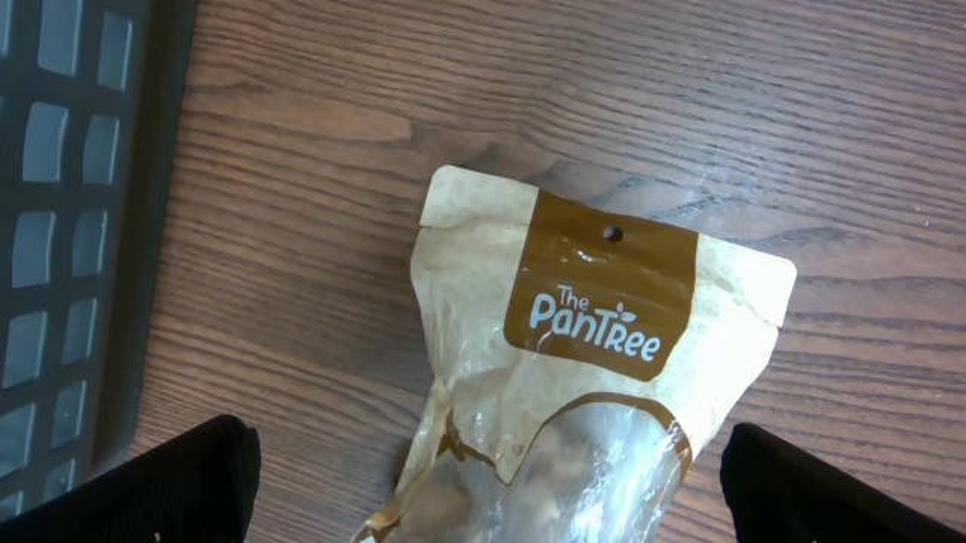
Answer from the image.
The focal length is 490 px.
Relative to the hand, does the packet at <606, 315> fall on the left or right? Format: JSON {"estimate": "right"}
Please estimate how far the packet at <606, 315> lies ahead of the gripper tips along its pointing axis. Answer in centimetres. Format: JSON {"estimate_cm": 8.8}
